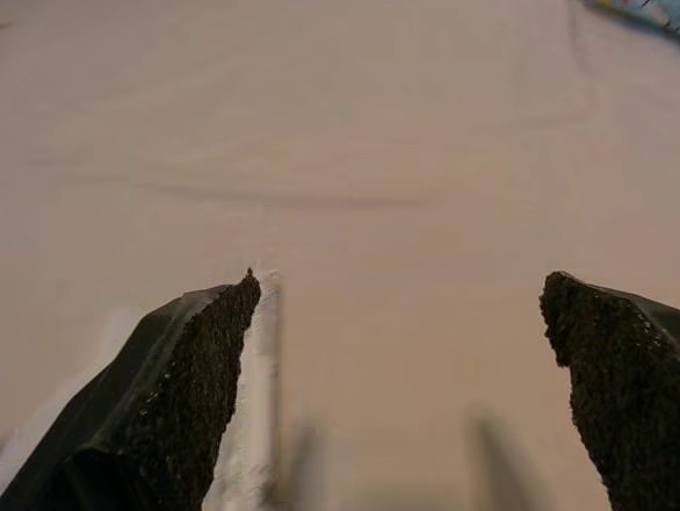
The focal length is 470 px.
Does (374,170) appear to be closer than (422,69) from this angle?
Yes

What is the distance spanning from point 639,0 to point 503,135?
226 mm

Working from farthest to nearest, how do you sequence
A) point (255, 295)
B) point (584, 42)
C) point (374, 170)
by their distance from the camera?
point (584, 42), point (374, 170), point (255, 295)

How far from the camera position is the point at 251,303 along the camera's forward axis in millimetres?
111

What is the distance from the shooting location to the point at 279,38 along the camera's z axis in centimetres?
52.4

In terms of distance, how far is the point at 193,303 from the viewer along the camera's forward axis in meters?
0.083

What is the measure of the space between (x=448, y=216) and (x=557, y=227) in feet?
0.201

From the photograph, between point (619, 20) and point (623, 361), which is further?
point (619, 20)

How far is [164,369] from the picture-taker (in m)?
0.066

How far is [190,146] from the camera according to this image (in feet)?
1.250

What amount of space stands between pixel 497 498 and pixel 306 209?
195 millimetres

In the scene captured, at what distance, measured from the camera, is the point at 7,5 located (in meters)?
0.812

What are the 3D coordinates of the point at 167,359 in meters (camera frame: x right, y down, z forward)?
(-0.024, 0.015, 0.067)

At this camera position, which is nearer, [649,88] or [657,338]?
[657,338]

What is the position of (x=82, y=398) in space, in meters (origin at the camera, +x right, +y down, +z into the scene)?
(-0.035, 0.019, 0.064)

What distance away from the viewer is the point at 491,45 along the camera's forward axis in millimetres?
439

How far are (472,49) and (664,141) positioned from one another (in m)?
0.201

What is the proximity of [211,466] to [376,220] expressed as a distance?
0.219m

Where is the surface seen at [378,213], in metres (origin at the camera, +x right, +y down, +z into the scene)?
(0.024, -0.026, 0.292)

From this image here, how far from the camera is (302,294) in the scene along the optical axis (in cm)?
25.1

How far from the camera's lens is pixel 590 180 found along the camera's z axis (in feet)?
0.942

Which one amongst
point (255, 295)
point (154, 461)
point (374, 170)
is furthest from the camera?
point (374, 170)

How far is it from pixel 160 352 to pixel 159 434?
12 mm
